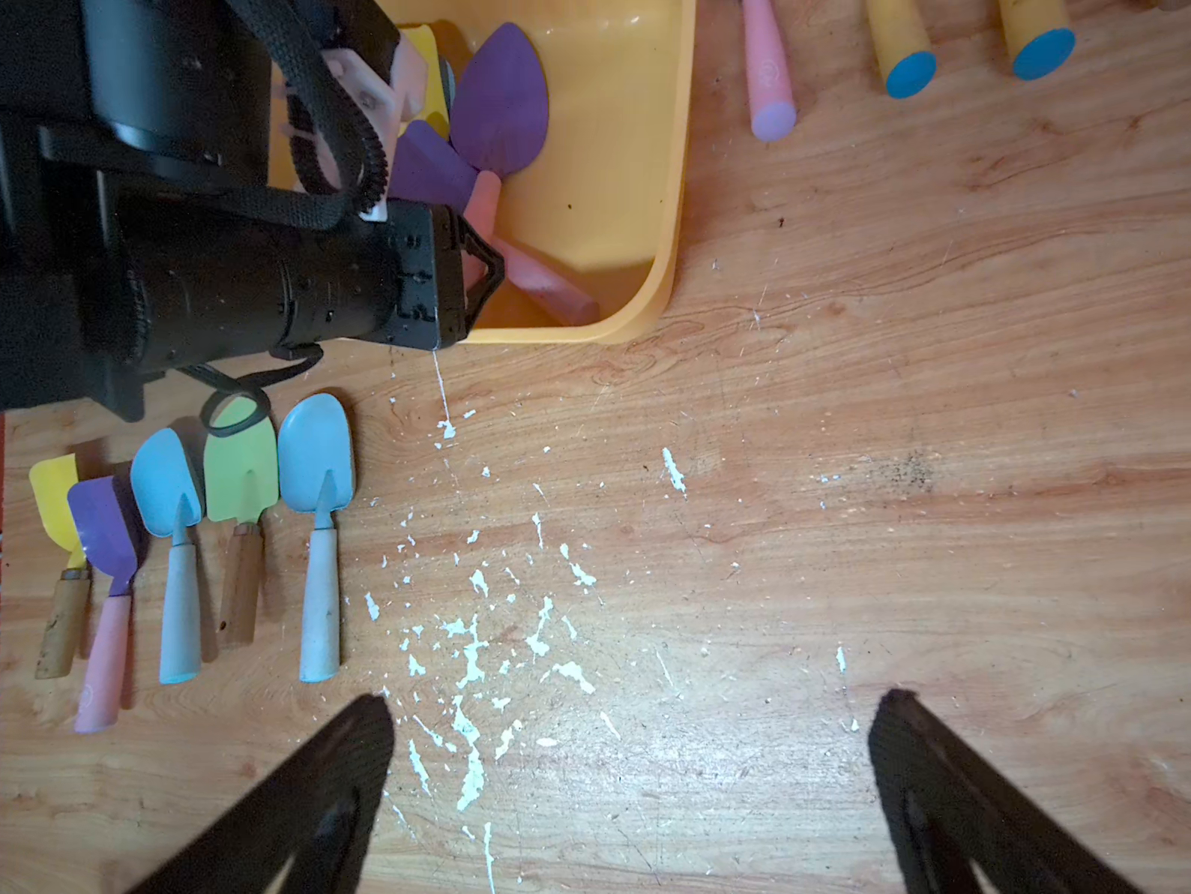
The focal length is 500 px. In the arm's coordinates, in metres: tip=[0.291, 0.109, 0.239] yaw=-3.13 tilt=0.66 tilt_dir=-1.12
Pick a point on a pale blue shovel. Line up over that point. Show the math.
Pale blue shovel: pixel (315, 448)
Going straight down, the gripper lands at: (749, 569)
Error right in the image: about -0.337 m
Error up in the image: about 0.073 m
Image right, in the arm's axes = (cos(yaw), sin(yaw)) = (cos(-3.13), sin(-3.13)) = (-1.000, -0.012)
Image up, in the arm's axes = (-sin(yaw), cos(yaw)) = (0.012, -1.000)
Move = error right * image right + error up * image up = -0.337 * (-1.000, -0.012) + 0.073 * (0.012, -1.000) = (0.338, -0.069) m
New position = tip + move = (0.291, 0.109) + (0.338, -0.069) = (0.629, 0.040) m
Length of the move = sqrt(0.338^2 + (-0.069)^2) = 0.345 m
Lined up before moving (within 0.02 m)? 0.345 >= 0.02, so no
